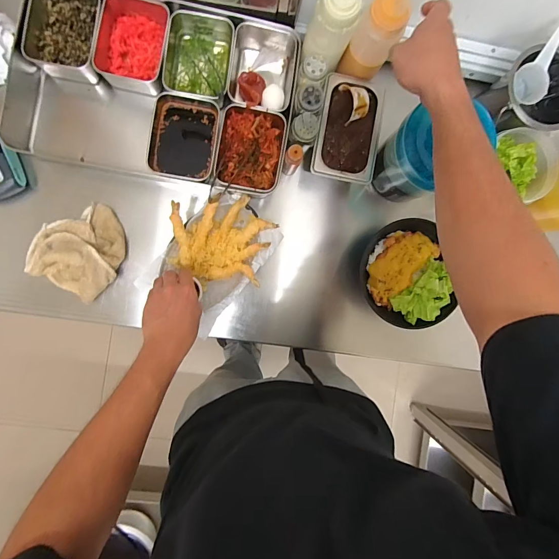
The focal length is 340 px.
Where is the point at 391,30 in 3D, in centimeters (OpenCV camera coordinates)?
(15.7, -34.9, 46.2)

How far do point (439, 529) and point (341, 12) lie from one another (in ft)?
1.847

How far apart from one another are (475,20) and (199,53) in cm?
46.6

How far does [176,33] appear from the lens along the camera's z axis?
54.5 centimetres

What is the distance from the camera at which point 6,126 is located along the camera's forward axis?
19.95 inches

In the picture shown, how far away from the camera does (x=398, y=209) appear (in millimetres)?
656

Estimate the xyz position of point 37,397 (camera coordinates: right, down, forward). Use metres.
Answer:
(-1.222, 0.593, 1.721)

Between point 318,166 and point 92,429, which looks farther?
point 318,166

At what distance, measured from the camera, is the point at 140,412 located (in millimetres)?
394

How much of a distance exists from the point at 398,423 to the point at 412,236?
107.7 centimetres

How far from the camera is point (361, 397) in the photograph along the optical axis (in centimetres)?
60.7

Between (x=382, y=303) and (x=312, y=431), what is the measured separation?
0.933 ft

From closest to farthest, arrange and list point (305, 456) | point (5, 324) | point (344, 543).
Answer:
point (344, 543)
point (305, 456)
point (5, 324)

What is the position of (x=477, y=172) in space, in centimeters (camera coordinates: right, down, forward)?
(19.5, -10.6, 33.6)

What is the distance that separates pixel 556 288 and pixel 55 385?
209.7 centimetres

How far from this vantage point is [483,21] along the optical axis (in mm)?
557

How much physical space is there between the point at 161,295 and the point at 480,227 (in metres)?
0.394

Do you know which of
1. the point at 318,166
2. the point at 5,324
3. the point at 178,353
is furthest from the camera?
the point at 5,324

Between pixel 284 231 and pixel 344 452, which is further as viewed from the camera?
pixel 284 231

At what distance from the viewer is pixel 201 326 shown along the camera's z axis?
1.865 ft

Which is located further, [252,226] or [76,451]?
[252,226]

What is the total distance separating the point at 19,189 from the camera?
1.783ft

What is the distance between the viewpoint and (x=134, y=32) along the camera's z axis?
0.548 metres
